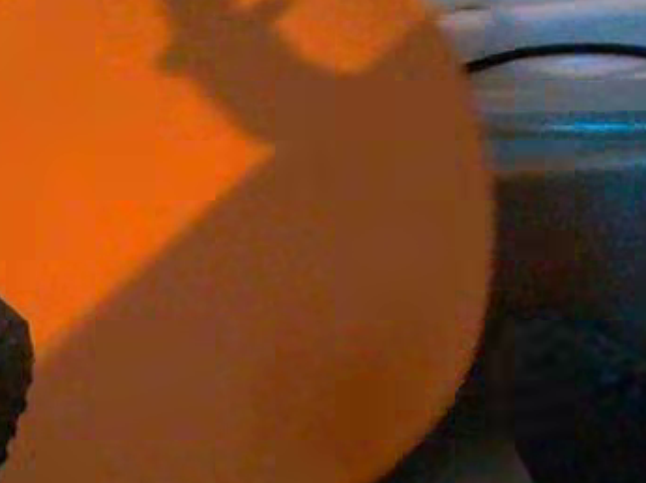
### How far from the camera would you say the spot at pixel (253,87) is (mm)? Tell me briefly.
In this image, the depth of the spot at pixel (253,87) is roughly 236 millimetres.

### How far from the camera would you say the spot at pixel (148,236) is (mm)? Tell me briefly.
In this image, the depth of the spot at pixel (148,236) is roughly 214 millimetres.

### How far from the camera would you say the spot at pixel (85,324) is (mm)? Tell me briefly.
In this image, the depth of the spot at pixel (85,324) is roughly 197 millimetres.

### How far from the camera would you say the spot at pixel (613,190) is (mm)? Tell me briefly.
In this image, the depth of the spot at pixel (613,190) is roughly 332 millimetres.

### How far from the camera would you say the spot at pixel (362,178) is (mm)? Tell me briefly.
In this image, the depth of the spot at pixel (362,178) is roughly 215 millimetres.

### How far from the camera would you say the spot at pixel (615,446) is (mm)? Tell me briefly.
In this image, the depth of the spot at pixel (615,446) is roughly 79 millimetres.

